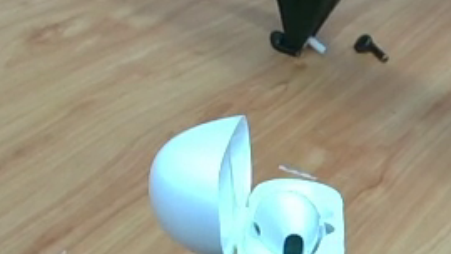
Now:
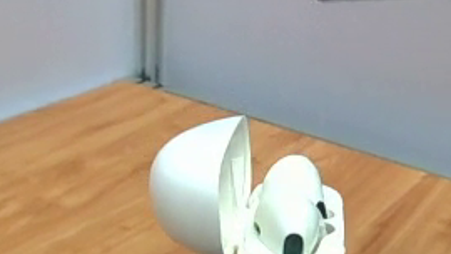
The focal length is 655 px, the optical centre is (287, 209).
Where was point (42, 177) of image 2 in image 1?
out of view
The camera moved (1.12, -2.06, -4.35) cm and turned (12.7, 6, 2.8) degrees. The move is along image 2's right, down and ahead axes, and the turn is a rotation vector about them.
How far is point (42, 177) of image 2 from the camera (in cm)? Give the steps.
Same point in image 1: out of view, so can't triangulate
Depth by eye ≈ 64.2 cm
